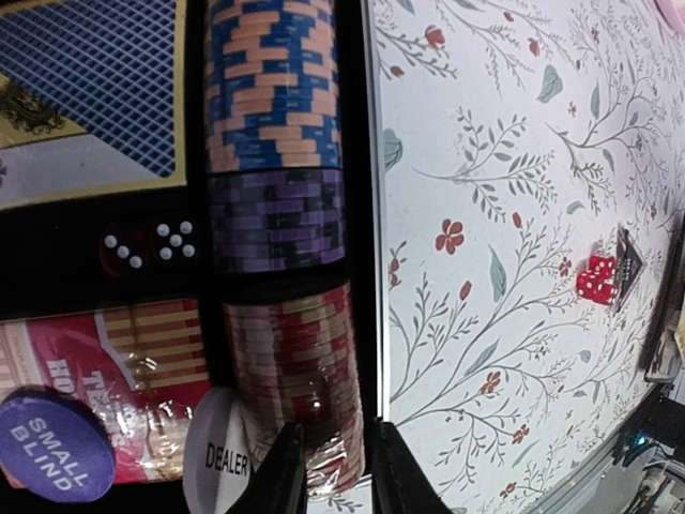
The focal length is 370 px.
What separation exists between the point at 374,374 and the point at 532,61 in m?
0.188

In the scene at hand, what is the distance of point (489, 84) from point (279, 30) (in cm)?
12.5

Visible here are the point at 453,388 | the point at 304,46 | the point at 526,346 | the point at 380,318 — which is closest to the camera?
the point at 304,46

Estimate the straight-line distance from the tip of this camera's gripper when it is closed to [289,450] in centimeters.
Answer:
2.1

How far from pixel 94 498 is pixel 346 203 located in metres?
0.134

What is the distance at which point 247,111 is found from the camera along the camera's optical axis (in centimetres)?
8.1

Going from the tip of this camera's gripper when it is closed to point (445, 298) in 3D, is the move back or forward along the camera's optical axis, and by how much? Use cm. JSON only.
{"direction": "forward", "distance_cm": 7.3}

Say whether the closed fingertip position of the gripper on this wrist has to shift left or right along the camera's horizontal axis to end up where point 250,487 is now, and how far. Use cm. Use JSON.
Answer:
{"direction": "left", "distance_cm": 1.8}

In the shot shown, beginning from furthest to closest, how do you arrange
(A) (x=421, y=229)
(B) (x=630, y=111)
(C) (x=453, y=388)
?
(B) (x=630, y=111)
(C) (x=453, y=388)
(A) (x=421, y=229)

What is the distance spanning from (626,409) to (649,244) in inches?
8.27

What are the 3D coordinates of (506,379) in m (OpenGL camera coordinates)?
(0.102, -0.078, -0.197)

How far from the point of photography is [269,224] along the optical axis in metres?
0.086

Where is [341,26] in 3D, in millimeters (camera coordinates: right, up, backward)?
(1, 68, -96)

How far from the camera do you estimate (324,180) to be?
0.090 meters

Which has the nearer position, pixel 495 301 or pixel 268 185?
pixel 268 185

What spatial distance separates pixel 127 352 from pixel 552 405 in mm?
277

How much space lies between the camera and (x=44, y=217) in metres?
0.081

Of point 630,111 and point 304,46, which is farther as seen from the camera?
point 630,111

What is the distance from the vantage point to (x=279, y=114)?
8.1 cm

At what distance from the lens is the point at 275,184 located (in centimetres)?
8.5

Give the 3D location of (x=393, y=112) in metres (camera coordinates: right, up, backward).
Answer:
(0.022, 0.057, -0.142)

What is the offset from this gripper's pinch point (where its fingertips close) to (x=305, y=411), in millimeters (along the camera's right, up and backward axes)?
(-10, 7, -1)

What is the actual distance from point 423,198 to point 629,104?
24.6 cm

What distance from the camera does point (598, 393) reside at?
26.5cm

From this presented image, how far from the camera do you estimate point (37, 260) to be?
0.270ft

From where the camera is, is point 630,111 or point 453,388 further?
point 630,111

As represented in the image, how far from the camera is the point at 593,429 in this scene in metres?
0.280
